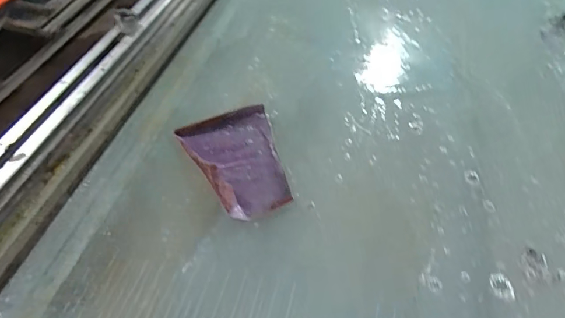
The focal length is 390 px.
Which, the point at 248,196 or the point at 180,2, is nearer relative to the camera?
the point at 248,196

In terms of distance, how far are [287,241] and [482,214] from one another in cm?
28.0

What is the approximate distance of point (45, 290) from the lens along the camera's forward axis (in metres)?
0.464

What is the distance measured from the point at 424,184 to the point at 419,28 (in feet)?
1.371

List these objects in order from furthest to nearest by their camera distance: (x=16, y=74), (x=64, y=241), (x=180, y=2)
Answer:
(x=16, y=74) > (x=180, y=2) > (x=64, y=241)

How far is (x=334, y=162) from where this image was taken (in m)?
0.605

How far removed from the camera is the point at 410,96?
2.270 ft

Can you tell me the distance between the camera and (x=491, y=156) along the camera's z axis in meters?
0.617

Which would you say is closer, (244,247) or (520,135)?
(244,247)

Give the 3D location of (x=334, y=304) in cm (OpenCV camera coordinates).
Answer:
(6.1, 17.3, 46.4)

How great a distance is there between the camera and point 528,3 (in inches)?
34.87

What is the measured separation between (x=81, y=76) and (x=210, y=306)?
0.475m

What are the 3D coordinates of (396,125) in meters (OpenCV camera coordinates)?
(0.189, -0.055, 0.649)

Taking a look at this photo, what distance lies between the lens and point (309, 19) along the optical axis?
3.393 ft

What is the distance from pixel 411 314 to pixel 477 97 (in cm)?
42.1

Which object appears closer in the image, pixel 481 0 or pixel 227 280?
pixel 227 280

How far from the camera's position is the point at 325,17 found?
3.309 feet

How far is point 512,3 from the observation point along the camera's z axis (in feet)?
2.911

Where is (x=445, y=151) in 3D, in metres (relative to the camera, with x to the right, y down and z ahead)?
(0.254, -0.011, 0.609)

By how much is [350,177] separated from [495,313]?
0.248 metres

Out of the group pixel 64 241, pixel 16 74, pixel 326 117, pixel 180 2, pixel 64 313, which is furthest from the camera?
pixel 16 74

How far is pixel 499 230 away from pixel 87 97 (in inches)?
26.34

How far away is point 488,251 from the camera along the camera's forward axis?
1.677 ft
